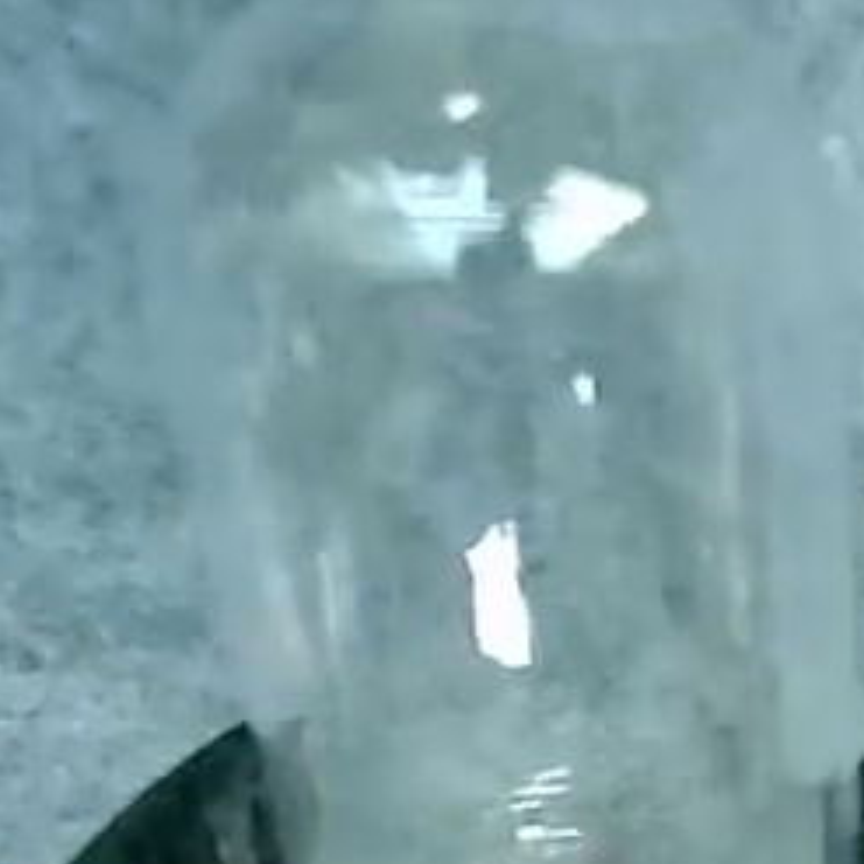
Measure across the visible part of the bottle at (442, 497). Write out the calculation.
Real size ≈ 4.8 cm
Endpoints: (215, 501), (848, 491)
Size in the image = √((848 - 215)² + (501 - 491)²) = 633 px
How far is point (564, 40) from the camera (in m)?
0.100
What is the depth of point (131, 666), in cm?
13.0
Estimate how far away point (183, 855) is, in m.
0.108
